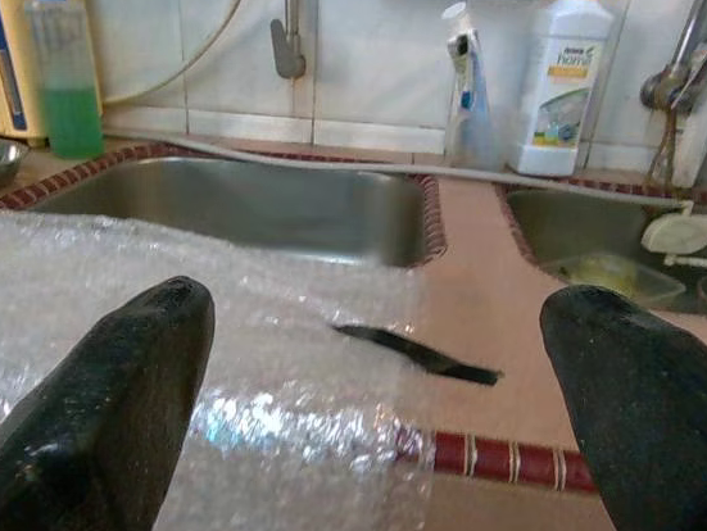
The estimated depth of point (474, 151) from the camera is sixty-two centimetres.
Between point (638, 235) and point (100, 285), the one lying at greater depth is point (638, 235).
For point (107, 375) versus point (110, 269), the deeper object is point (110, 269).
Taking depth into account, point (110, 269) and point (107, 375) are twenty-seven centimetres apart.
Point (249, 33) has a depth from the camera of seventy centimetres.
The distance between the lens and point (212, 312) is ten centimetres.
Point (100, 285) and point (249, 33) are fifty-two centimetres apart.
